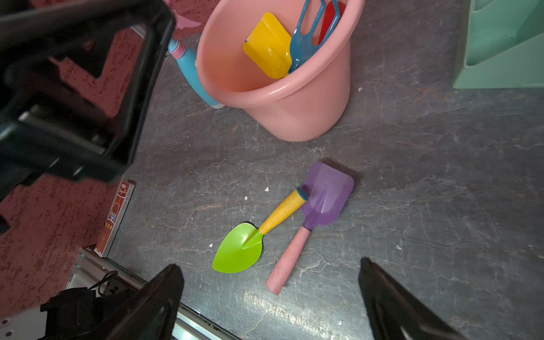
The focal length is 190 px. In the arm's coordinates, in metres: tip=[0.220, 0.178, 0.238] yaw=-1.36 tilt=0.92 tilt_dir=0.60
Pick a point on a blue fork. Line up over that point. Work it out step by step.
Blue fork: at (303, 48)
Spot straight below the gripper: (337, 255)
Gap right in the image ≈ -0.004 m
Gap up in the image ≈ 0.280 m
Image right, in the arm's axes = (cos(yaw), sin(yaw)) = (cos(-1.36), sin(-1.36)) = (0.209, -0.978)
Image up, in the arm's axes = (-sin(yaw), cos(yaw)) = (0.978, 0.209)
Move = gap right × image right + gap up × image up = -0.004 × (0.209, -0.978) + 0.280 × (0.978, 0.209) = (0.273, 0.062) m
Goal = tip + move = (0.220, 0.178) + (0.273, 0.062) = (0.493, 0.240) m
Length of the move = √(0.273² + 0.062²) = 0.280 m
Lined up before the move (within 0.02 m)? 0.280 ≥ 0.02, so no
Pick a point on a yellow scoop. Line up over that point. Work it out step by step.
Yellow scoop: at (267, 44)
Spot straight below the gripper: (337, 255)
Gap right in the image ≈ -0.063 m
Gap up in the image ≈ 0.314 m
Image right, in the arm's axes = (cos(yaw), sin(yaw)) = (cos(-1.36), sin(-1.36)) = (0.209, -0.978)
Image up, in the arm's axes = (-sin(yaw), cos(yaw)) = (0.978, 0.209)
Move = gap right × image right + gap up × image up = -0.063 × (0.209, -0.978) + 0.314 × (0.978, 0.209) = (0.294, 0.127) m
Goal = tip + move = (0.220, 0.178) + (0.294, 0.127) = (0.514, 0.305) m
Length of the move = √(0.294² + 0.127²) = 0.320 m
Lined up before the move (within 0.02 m)? 0.320 ≥ 0.02, so no
